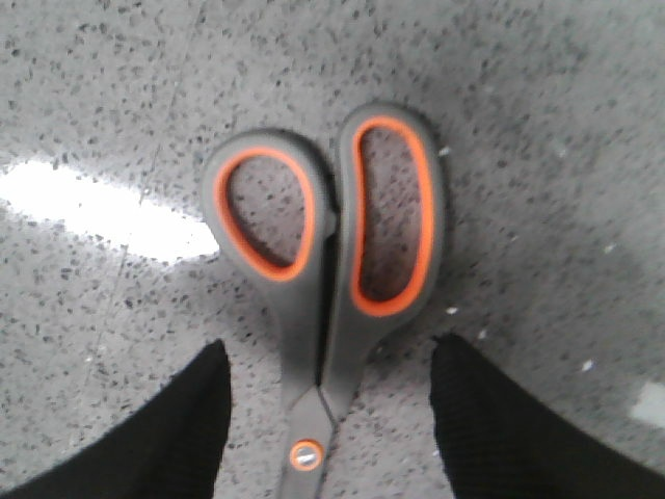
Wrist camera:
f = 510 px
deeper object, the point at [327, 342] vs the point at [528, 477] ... The point at [327, 342]
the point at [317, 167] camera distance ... 166 mm
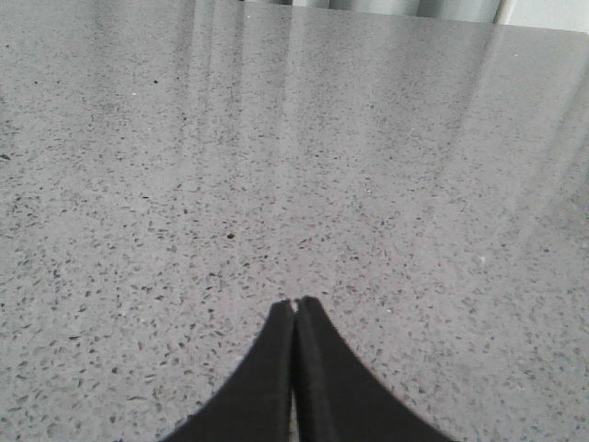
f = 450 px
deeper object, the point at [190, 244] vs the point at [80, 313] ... The point at [190, 244]
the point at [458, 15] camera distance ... 617 mm
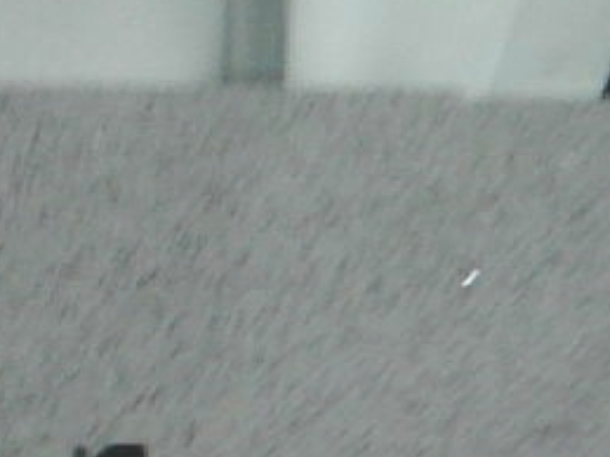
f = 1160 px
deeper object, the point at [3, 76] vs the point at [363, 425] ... The point at [3, 76]
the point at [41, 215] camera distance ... 345 mm
